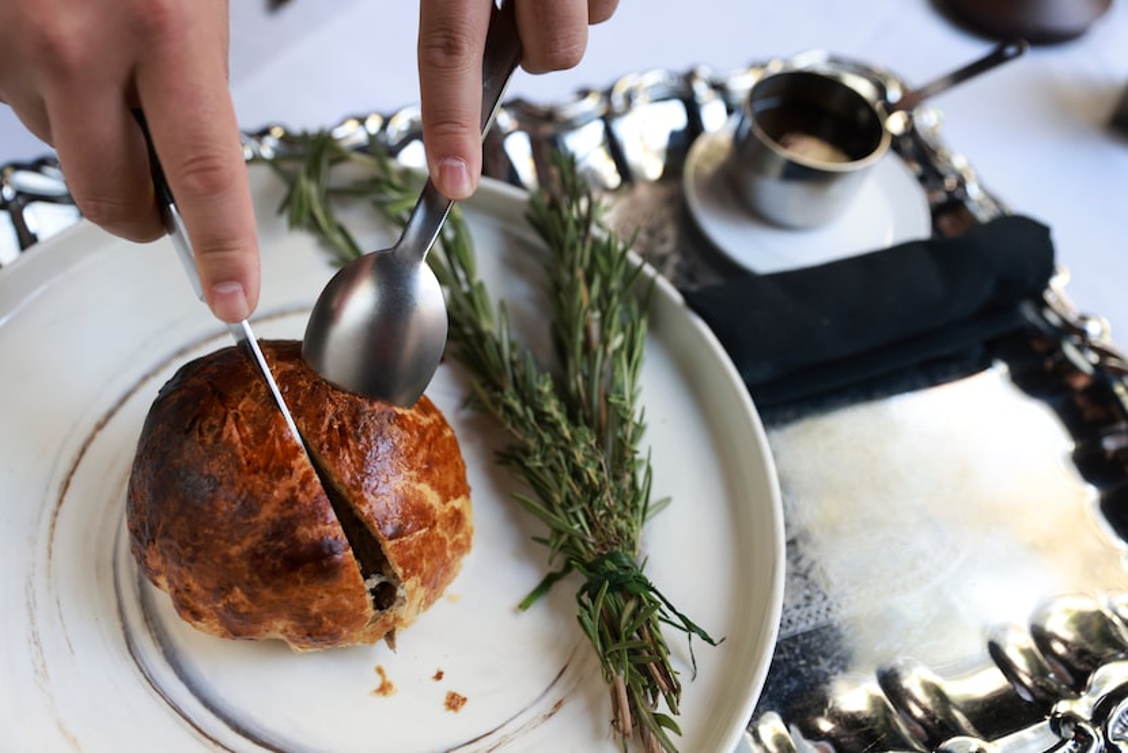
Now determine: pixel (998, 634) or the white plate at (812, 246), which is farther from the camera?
The white plate at (812, 246)
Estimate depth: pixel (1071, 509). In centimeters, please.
Approx. 47.9 cm
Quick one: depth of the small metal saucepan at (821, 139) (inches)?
Approx. 21.8 in
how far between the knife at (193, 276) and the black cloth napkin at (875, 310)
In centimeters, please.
Approx. 26.5 cm
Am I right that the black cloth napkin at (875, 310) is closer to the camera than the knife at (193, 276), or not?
No
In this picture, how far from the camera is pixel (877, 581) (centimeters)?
Approx. 45.0 cm
